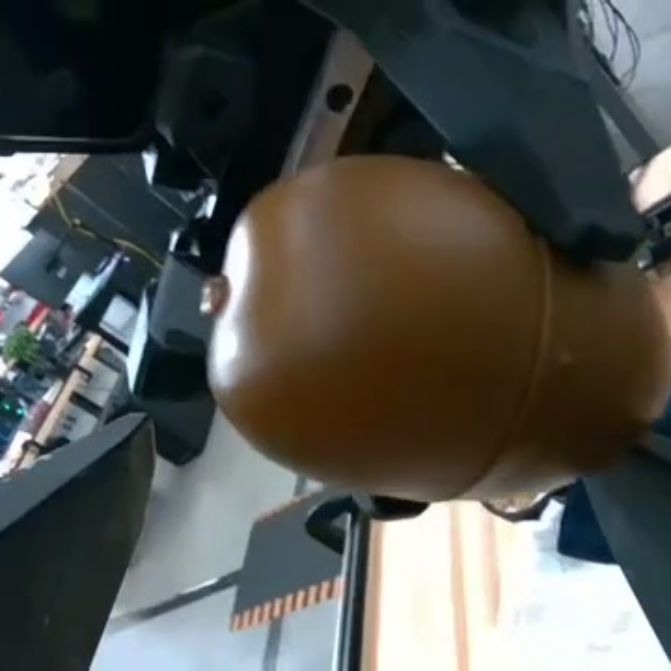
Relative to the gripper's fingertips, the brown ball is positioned 0 cm right, 3 cm up and 3 cm back.
